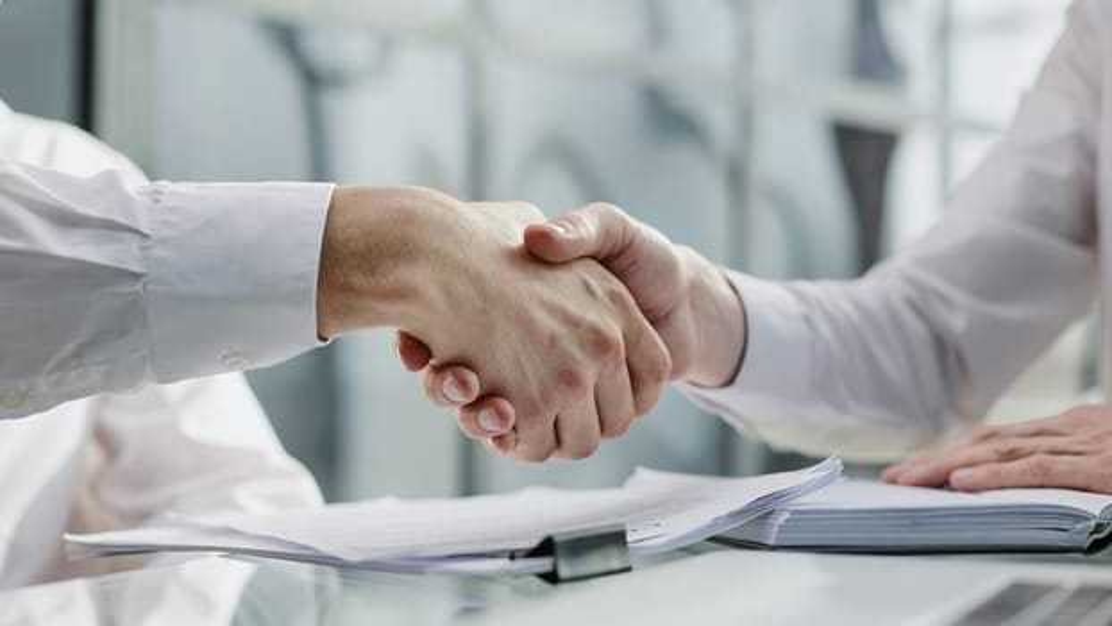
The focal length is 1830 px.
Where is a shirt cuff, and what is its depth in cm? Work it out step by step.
Location: (233, 274)
Edges: (176, 380), (281, 183)
Span in pixels = √((281 - 176)² + (380 - 183)²) = 223 px
Real span ≈ 9.0 cm
Distance from the camera = focal length · real span / span in pixels = 1830 · 9.0 / 223 = 73.9 cm
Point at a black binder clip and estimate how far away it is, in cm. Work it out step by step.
Location: (585, 553)
Edges: (526, 555), (628, 548)
Span in pixels = √((628 - 526)² + (555 - 548)²) = 102 px
Real span ≈ 3.6 cm
Distance from the camera = focal length · real span / span in pixels = 1830 · 3.6 / 102 = 64.6 cm
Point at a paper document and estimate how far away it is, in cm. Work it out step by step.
Location: (480, 523)
Edges: (77, 549), (839, 474)
Span in pixels = √((839 - 77)² + (549 - 474)²) = 766 px
Real span ≈ 29.8 cm
Distance from the camera = focal length · real span / span in pixels = 1830 · 29.8 / 766 = 71.2 cm
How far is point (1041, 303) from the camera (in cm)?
102.7
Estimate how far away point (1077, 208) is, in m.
1.028
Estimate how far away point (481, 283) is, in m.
0.763
